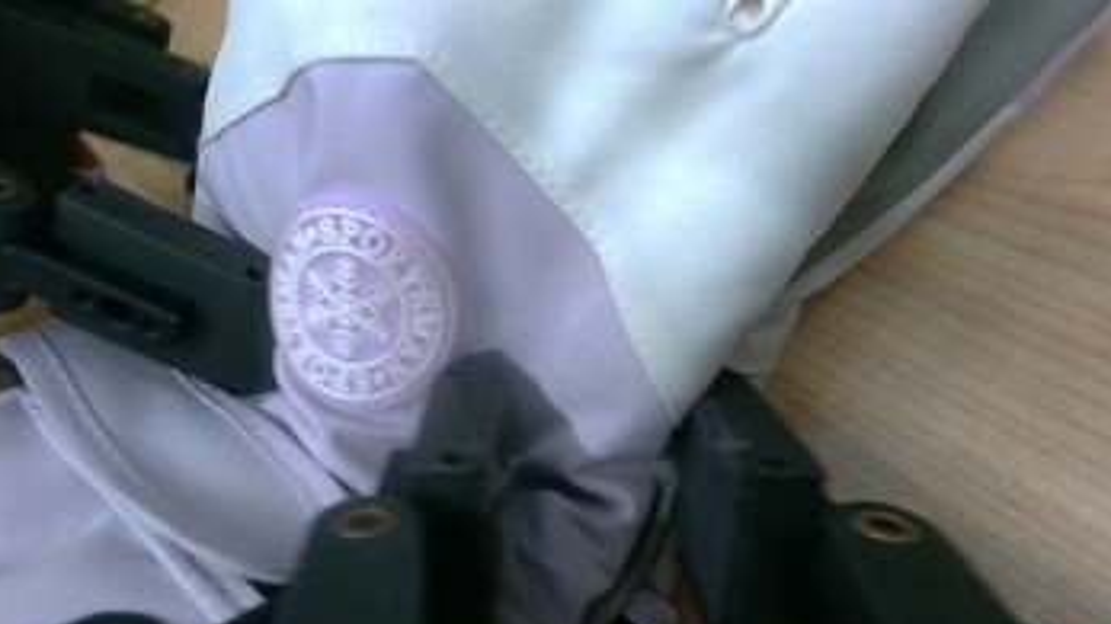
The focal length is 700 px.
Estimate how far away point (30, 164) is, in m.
0.14
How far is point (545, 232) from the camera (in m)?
0.09
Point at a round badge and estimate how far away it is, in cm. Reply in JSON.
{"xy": [363, 289], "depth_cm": 9.1}
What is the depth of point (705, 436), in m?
0.08
